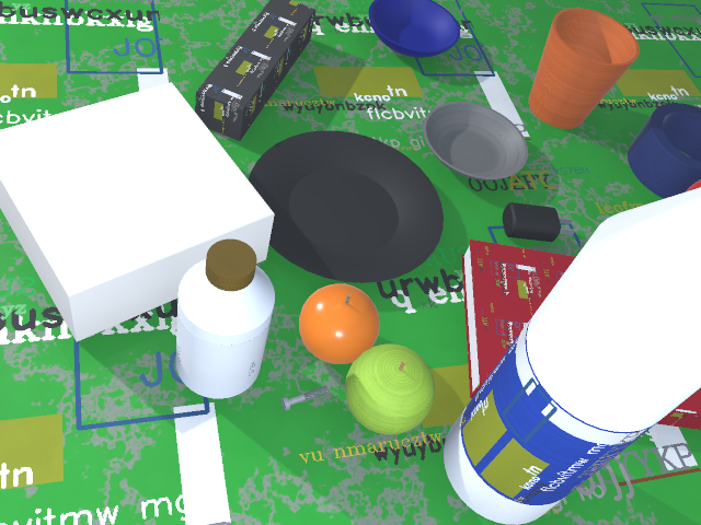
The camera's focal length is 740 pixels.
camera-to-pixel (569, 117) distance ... 771 mm
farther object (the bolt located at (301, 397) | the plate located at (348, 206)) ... The plate
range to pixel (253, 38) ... 709 mm
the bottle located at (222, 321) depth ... 452 mm
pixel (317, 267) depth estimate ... 592 mm
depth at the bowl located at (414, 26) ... 836 mm
